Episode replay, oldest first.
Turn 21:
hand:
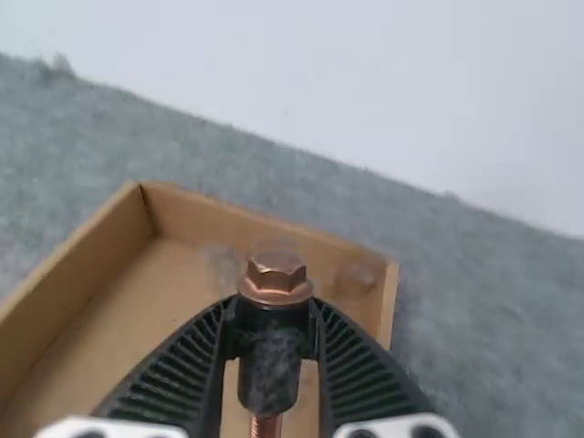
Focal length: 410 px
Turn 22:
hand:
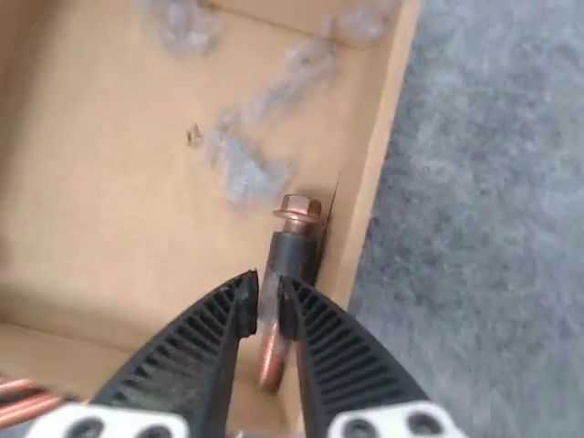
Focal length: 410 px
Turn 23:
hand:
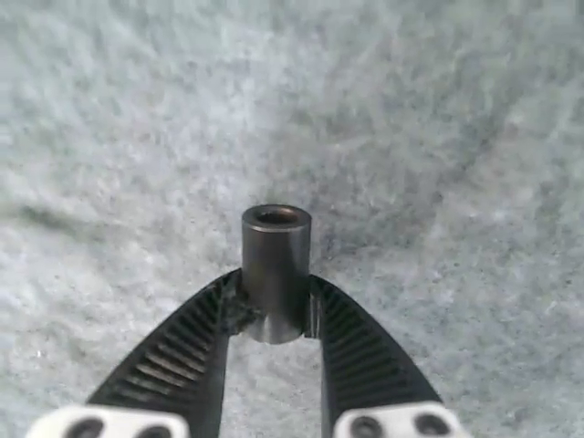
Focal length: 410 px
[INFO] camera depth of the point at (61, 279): 14.4 centimetres
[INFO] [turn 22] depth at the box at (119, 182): 20.6 centimetres
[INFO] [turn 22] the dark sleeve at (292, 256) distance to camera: 18.6 centimetres
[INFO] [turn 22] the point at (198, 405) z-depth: 8.0 centimetres
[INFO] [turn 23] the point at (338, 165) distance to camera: 12.2 centimetres
